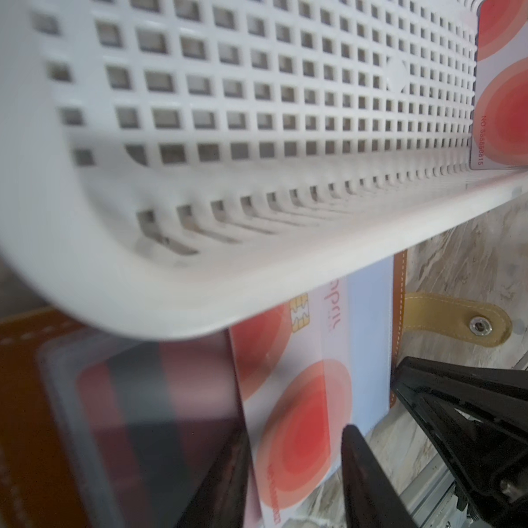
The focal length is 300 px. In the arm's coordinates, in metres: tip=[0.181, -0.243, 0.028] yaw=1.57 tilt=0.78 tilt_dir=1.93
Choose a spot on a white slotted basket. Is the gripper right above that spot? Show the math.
White slotted basket: at (198, 155)
Going straight down, the gripper lands at: (274, 434)
Gap right in the image: about -0.016 m
Gap up in the image: about 0.082 m
Image right, in the arm's axes = (cos(yaw), sin(yaw)) = (cos(1.57), sin(1.57)) = (0.001, 1.000)
Image up, in the arm's axes = (-sin(yaw), cos(yaw)) = (-1.000, 0.001)
Move = gap right * image right + gap up * image up = -0.016 * (0.001, 1.000) + 0.082 * (-1.000, 0.001) = (-0.082, -0.016) m
Goal = tip + move = (0.181, -0.243) + (-0.082, -0.016) = (0.099, -0.259) m
Distance to move = sqrt((-0.082)^2 + (-0.016)^2) = 0.084 m
Lined up (within 0.02 m)? 0.084 >= 0.02, so no
